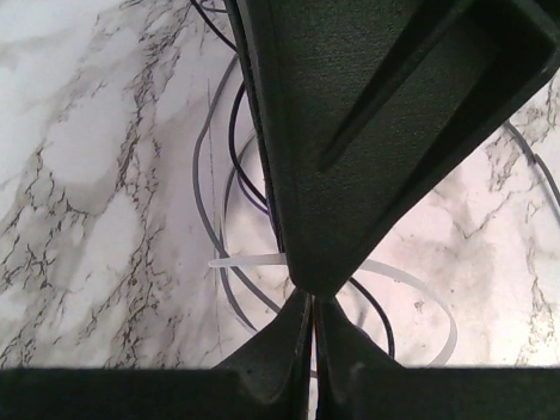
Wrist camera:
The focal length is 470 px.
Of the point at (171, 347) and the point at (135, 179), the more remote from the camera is the point at (135, 179).
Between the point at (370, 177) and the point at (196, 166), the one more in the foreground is the point at (370, 177).
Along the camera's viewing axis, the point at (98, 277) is two hundred forty-two millimetres out.
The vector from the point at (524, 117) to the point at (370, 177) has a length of two hundred four millimetres.
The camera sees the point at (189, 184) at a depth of two hundred fifty-nine millimetres.
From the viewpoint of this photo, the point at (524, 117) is two hundred sixty-four millimetres away.
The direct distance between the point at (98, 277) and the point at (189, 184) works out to sixty-six millimetres.
